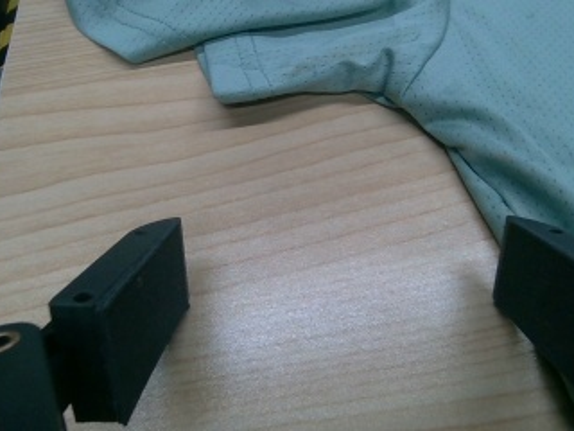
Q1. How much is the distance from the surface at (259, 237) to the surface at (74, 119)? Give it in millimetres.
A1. 78

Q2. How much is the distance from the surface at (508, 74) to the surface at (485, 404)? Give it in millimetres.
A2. 110

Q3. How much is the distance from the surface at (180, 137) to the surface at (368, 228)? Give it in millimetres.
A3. 67

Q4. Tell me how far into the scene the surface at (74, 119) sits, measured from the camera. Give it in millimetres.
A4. 133

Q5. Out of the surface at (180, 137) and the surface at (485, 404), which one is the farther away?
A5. surface at (180, 137)

